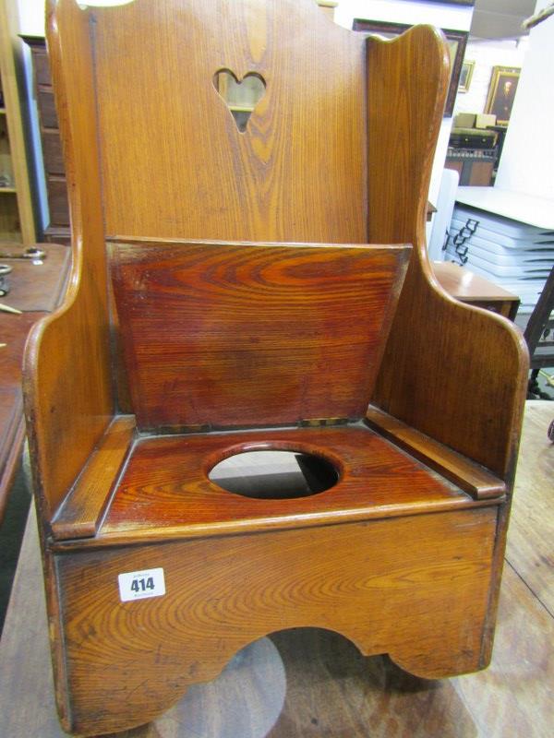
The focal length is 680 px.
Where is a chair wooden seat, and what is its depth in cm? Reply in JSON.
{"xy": [208, 508], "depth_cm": 43.8}
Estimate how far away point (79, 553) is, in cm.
41.1
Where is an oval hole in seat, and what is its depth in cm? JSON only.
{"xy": [274, 474], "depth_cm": 72.9}
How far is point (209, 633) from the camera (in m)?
0.438
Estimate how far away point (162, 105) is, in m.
0.558
